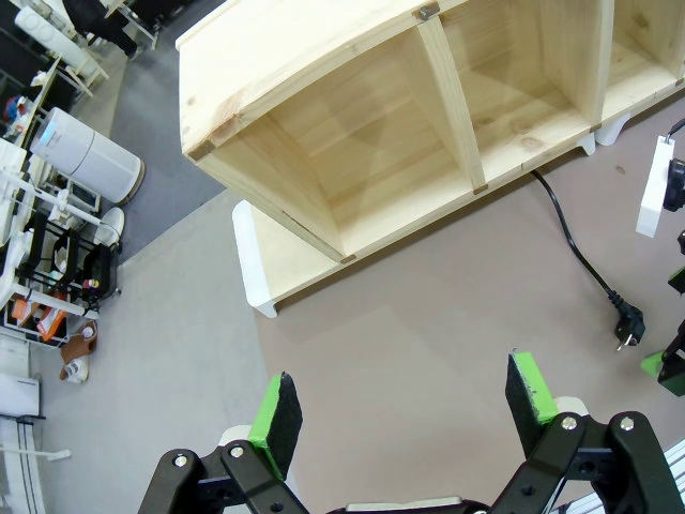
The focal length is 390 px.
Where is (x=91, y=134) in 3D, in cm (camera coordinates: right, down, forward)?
(-153.4, -78.5, 193.3)

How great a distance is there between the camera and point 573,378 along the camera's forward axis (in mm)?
392

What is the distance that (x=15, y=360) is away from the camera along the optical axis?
7.371 ft

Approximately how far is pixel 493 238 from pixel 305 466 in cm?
41.1

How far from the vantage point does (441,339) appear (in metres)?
0.478

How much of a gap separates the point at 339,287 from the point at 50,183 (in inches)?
105.44

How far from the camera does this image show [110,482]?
1.649 m

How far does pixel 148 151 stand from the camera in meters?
2.362

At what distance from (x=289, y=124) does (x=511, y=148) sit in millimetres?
292

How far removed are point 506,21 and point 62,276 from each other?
2.258 meters

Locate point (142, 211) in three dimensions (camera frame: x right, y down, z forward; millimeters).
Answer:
(-1232, -316, 2166)

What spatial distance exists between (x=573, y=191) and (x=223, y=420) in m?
1.508

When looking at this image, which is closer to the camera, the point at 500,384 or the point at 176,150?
the point at 500,384

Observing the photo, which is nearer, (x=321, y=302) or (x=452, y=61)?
(x=452, y=61)

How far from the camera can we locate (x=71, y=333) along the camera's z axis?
2137 mm

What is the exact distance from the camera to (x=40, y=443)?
2.098m

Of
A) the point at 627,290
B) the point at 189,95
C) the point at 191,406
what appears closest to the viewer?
the point at 189,95

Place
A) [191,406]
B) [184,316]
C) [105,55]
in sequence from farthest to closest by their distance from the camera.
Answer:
[105,55], [184,316], [191,406]

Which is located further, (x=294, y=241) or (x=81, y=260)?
(x=81, y=260)

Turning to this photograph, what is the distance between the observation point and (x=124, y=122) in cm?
272.3

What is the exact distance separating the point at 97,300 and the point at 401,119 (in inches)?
91.75

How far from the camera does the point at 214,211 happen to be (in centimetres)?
185.7

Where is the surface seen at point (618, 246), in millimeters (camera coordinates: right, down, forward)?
(354, -20, 409)
